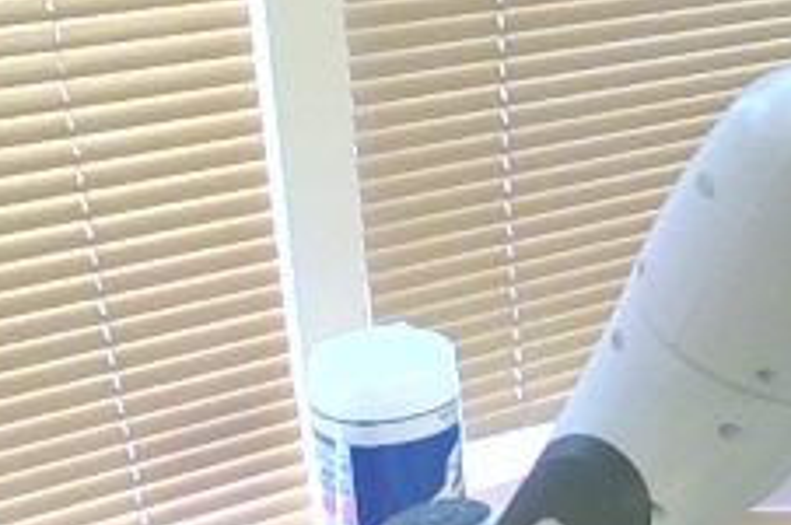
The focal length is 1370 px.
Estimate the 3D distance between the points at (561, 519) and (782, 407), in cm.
10.3
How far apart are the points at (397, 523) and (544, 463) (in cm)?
20.8
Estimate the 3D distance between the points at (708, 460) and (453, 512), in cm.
23.6
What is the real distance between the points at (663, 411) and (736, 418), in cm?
3.0
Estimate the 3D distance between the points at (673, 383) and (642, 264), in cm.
6.4
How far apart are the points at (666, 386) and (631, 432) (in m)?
0.024
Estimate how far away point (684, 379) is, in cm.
56.1
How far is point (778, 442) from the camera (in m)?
0.570
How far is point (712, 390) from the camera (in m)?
0.557
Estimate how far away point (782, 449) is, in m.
0.574
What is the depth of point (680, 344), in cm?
55.9
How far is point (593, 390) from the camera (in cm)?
59.1
